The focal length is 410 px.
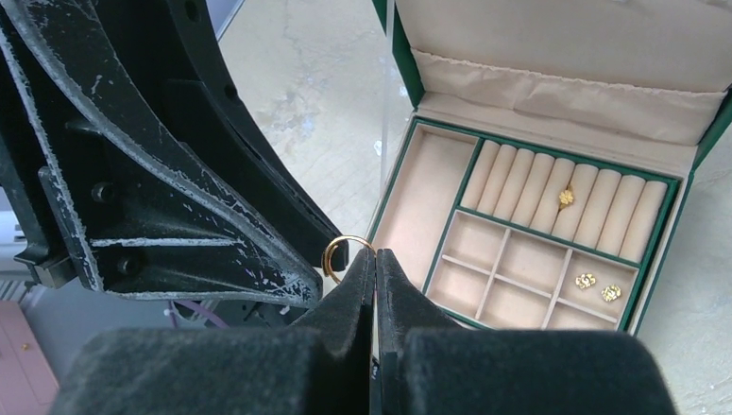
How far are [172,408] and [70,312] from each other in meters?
0.78

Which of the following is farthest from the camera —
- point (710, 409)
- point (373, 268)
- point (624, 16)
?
point (710, 409)

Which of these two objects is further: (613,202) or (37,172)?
(613,202)

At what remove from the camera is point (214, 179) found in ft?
0.45

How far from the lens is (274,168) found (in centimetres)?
16.1

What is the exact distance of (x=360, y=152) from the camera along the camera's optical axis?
1.555 ft

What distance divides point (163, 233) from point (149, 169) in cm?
2.7

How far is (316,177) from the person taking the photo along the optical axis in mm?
495

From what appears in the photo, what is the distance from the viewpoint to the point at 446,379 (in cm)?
3.1

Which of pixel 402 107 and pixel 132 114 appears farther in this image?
pixel 402 107

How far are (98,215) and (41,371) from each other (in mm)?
660

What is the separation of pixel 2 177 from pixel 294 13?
49.7 centimetres

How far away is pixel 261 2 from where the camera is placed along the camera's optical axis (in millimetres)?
597

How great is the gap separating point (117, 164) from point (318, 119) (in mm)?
383

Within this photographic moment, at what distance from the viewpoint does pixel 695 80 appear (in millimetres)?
238

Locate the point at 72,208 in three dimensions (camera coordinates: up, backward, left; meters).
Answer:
(0.000, -0.132, 0.093)

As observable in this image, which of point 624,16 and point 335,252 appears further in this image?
point 624,16

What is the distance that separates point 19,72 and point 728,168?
0.43 meters

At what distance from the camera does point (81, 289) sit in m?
0.65

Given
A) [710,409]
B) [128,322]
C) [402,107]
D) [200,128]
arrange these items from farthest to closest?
[128,322] → [402,107] → [710,409] → [200,128]

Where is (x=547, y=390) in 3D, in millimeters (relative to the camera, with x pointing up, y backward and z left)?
(-14, -30, -14)

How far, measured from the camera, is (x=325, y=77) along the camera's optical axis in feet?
1.70

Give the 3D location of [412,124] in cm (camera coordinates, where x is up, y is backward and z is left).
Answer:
(7.7, -38.1, -4.3)
